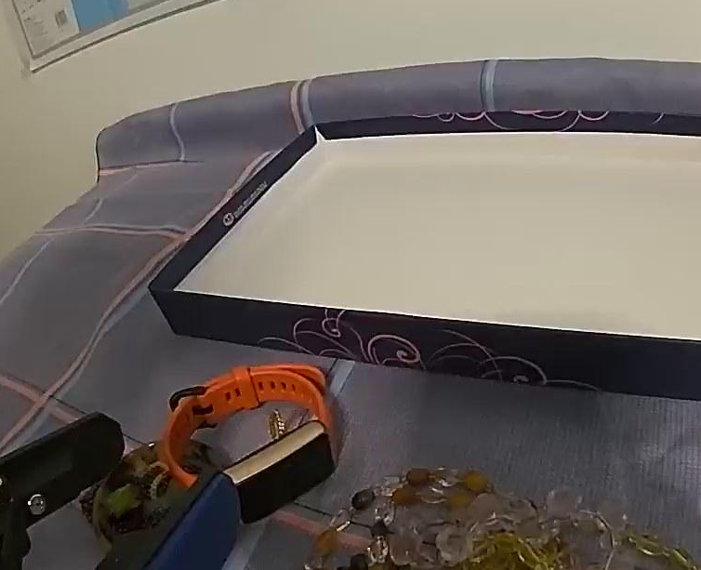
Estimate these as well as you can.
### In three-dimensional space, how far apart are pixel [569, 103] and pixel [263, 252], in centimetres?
approximately 23 centimetres

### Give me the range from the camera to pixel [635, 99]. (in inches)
approximately 13 inches

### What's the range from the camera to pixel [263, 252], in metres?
approximately 0.34 metres

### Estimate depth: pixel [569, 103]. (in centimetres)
approximately 37 centimetres

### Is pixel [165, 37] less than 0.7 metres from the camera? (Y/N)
Y

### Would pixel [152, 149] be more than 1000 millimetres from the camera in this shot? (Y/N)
N

